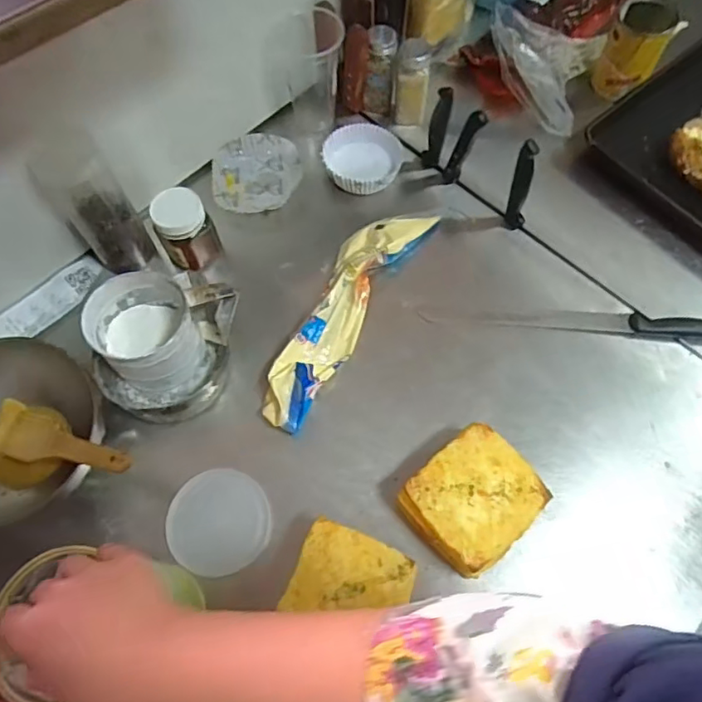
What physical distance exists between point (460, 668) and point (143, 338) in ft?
1.773

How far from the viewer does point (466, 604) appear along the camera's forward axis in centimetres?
28.3

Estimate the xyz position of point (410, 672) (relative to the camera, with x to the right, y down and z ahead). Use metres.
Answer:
(0.028, 0.150, 0.265)

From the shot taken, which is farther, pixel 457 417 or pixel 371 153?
pixel 371 153

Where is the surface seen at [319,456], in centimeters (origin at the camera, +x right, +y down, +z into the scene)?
(-3.6, 12.1, 64.8)

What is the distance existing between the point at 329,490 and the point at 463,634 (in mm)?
376

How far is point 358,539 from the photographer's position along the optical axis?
21.71 inches

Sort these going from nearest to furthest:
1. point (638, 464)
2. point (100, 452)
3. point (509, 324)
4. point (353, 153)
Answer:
point (100, 452) → point (638, 464) → point (509, 324) → point (353, 153)

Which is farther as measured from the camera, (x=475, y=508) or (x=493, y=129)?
(x=493, y=129)

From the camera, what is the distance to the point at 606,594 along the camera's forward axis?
1.940 feet

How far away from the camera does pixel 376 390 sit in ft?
2.200

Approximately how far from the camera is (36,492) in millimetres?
646

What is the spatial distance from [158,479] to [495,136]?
27.01 inches

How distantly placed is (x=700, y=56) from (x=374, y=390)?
0.727 m

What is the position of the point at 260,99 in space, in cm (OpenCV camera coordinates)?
(-12.4, -34.7, 78.1)

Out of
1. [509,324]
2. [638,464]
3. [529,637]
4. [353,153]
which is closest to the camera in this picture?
[529,637]

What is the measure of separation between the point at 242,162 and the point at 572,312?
0.489 meters

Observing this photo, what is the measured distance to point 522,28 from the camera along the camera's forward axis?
0.766m

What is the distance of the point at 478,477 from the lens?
1.864 feet

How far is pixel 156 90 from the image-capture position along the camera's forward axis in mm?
718

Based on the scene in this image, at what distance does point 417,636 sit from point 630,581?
0.429 meters

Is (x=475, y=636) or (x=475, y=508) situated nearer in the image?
(x=475, y=636)

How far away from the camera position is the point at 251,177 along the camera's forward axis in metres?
0.794
